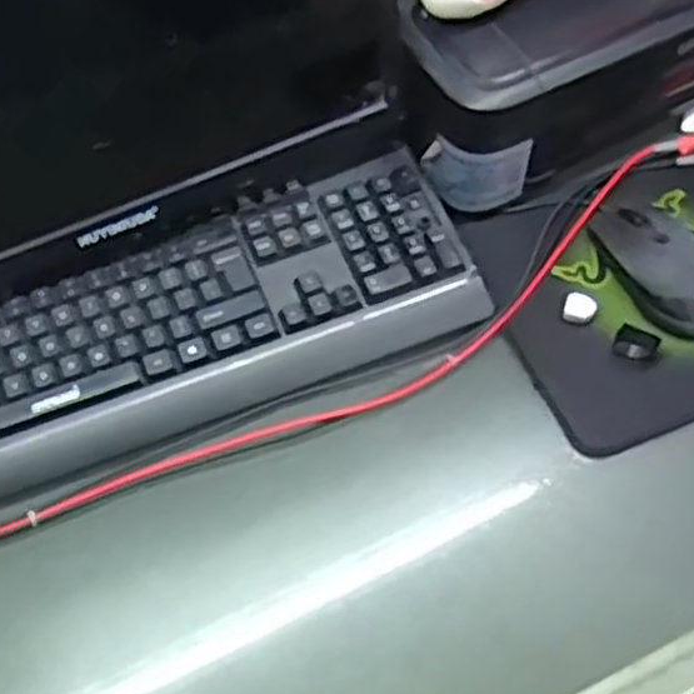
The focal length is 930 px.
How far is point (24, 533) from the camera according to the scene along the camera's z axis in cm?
57.4

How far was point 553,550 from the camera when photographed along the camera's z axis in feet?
1.907

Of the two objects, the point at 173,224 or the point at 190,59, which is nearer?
the point at 173,224

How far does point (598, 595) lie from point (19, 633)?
352mm

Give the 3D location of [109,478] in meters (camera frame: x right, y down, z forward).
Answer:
(-0.153, 0.085, 0.593)

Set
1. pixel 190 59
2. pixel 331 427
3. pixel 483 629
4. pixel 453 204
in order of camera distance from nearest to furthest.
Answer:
pixel 483 629, pixel 331 427, pixel 453 204, pixel 190 59

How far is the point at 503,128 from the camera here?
0.636 metres

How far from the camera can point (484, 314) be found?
0.653 meters

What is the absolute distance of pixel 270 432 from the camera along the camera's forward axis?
2.013 ft

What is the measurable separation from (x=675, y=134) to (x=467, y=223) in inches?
7.68

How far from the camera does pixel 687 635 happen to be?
55.3 centimetres

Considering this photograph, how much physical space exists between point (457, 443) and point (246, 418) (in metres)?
0.140

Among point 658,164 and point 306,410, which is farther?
point 658,164

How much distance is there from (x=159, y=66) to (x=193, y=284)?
39.1 centimetres

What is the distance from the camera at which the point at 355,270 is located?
2.121 ft

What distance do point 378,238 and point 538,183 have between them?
13.7 cm

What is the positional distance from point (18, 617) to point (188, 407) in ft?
0.542

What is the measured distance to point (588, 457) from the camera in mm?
607

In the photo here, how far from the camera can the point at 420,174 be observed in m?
0.686

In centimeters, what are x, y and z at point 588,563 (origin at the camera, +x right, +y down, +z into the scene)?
(14.9, 13.3, 57.8)

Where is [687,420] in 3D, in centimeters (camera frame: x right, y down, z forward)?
(22.5, 4.9, 62.2)

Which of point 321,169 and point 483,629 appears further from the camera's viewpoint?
point 321,169

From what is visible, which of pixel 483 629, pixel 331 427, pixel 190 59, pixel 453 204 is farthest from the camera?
pixel 190 59
